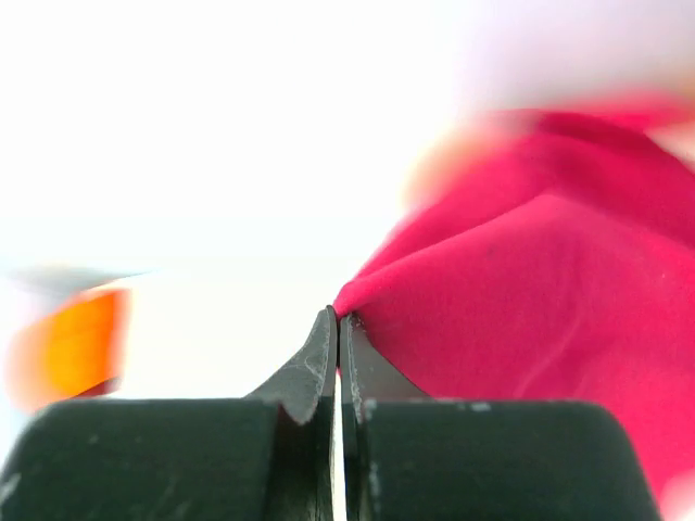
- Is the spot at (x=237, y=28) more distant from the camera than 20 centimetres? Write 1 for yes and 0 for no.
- 1
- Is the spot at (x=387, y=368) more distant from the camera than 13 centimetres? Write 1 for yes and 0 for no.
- 0
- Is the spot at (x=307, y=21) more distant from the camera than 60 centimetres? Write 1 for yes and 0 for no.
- 0
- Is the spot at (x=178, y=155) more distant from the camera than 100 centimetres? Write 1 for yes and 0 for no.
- 0
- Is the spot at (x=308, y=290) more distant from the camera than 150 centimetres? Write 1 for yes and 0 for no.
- 0
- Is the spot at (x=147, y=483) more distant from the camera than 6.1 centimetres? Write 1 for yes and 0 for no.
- 0
